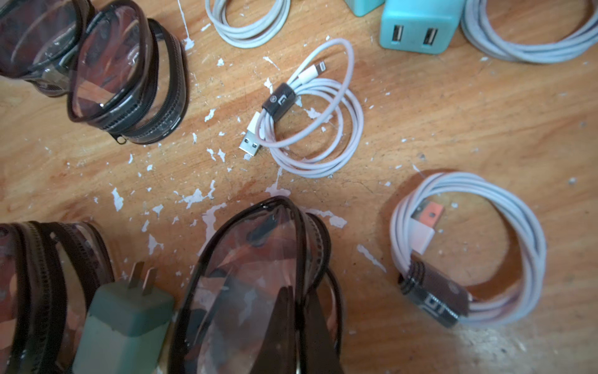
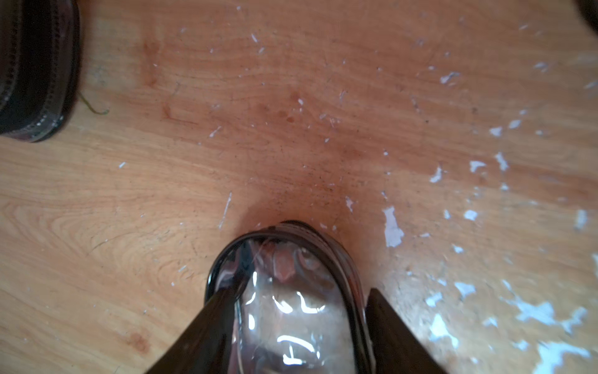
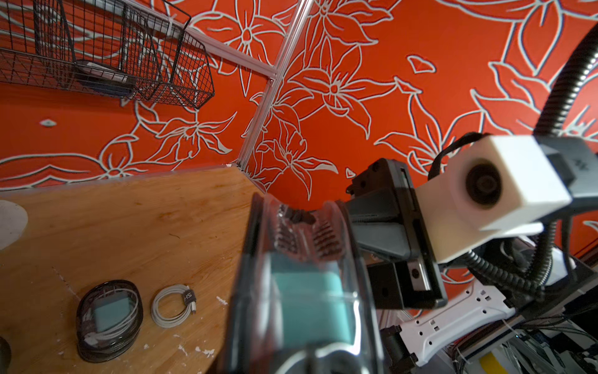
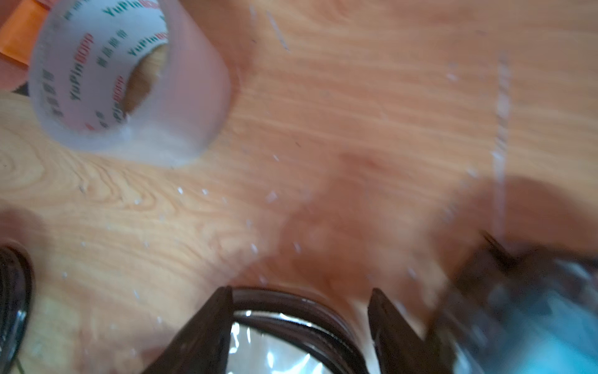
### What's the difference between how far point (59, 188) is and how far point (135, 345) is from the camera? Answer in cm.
2.2 cm

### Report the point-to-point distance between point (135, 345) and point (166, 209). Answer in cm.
8.1 cm

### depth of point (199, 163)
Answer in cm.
14.1 cm

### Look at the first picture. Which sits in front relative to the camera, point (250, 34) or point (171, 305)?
Point (171, 305)

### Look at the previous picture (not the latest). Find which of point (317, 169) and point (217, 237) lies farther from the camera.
Point (317, 169)

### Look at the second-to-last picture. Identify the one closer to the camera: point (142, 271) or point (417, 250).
Point (417, 250)

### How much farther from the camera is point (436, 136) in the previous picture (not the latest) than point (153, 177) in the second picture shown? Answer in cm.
48.8 cm

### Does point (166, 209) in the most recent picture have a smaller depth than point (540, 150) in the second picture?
No

